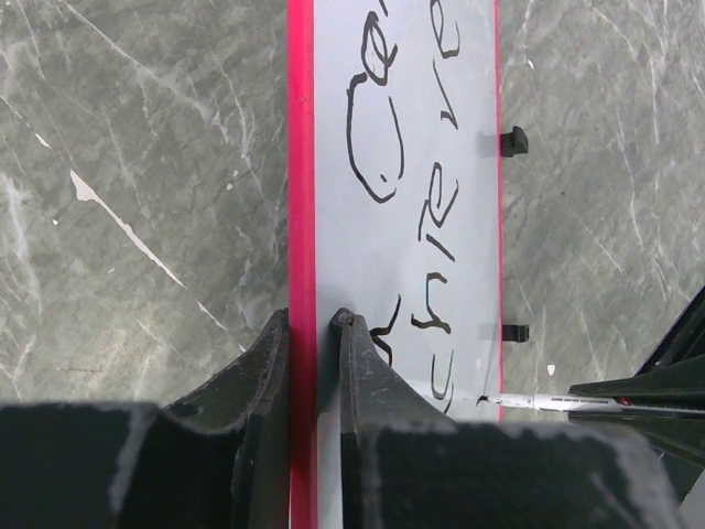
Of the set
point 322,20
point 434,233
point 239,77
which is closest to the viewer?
point 322,20

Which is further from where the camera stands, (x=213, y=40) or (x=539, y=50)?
(x=539, y=50)

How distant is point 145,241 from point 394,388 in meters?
0.267

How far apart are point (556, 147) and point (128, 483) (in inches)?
17.61

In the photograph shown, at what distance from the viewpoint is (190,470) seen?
47 mm

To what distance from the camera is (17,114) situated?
28.7 centimetres

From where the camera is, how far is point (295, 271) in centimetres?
12.7

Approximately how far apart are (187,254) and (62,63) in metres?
0.143

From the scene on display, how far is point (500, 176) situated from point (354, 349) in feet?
0.993

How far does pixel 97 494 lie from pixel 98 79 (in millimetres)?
335

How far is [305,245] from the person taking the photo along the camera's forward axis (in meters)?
0.127

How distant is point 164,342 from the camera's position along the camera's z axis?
31.2 centimetres

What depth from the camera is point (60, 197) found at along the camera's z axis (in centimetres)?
29.4

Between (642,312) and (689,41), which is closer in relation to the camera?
(642,312)

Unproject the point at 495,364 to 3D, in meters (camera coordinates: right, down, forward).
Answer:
(0.102, 0.071, 0.340)

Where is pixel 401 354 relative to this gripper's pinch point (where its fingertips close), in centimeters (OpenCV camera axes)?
(2.8, 1.7, 3.9)

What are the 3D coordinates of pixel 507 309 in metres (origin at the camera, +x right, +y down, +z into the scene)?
(0.129, 0.037, 0.399)

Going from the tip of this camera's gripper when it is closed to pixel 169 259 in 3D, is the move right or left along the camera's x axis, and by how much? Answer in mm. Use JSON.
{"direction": "left", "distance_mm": 113}

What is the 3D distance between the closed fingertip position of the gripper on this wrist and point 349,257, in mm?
22

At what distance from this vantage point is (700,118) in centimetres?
47.9

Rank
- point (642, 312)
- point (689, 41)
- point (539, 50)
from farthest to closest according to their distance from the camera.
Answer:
point (689, 41), point (642, 312), point (539, 50)

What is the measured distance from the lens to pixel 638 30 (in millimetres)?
455

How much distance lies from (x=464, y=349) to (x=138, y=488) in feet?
0.818

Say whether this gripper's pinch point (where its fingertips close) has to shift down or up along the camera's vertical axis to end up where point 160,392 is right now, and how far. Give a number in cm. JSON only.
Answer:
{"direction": "down", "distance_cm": 6.6}

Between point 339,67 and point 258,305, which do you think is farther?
point 258,305

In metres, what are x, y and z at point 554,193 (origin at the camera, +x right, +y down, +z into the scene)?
(0.176, -0.062, 0.418)

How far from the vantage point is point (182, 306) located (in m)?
0.316
